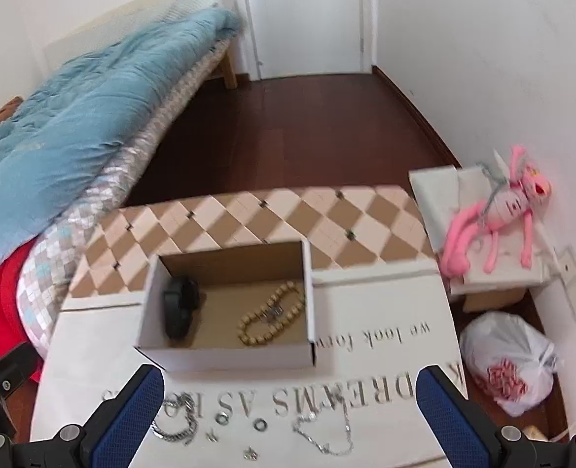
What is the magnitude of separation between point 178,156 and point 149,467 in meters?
1.527

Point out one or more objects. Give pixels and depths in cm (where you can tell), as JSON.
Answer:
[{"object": "thin silver chain", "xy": [326, 431]}, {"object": "open cardboard box", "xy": [232, 357], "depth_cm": 27.4}, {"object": "pink plush toy", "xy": [501, 214], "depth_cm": 69.0}, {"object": "black band", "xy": [179, 307]}, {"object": "white printed cloth", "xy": [104, 364], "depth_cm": 32.5}]

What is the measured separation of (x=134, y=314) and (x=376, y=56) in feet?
8.012

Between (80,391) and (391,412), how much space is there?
39.5 cm

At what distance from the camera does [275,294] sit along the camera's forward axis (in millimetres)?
364

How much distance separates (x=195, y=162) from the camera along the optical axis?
4.814 ft

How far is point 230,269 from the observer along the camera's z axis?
36.6 cm

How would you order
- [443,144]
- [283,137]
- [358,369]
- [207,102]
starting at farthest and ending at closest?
[207,102] > [283,137] > [443,144] > [358,369]

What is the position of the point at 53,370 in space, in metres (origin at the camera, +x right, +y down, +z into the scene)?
(-0.353, 0.185, 0.318)

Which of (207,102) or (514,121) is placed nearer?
(514,121)

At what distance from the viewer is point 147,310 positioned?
30.0 cm

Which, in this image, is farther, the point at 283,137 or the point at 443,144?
the point at 283,137

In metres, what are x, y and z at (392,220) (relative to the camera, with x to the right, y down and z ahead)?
(0.157, -0.024, 0.443)

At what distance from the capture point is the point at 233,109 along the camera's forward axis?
1853mm

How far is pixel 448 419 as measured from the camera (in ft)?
0.230

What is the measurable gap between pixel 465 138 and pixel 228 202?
1.047 m

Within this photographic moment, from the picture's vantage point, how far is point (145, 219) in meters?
0.505

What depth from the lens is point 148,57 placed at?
2.777 ft
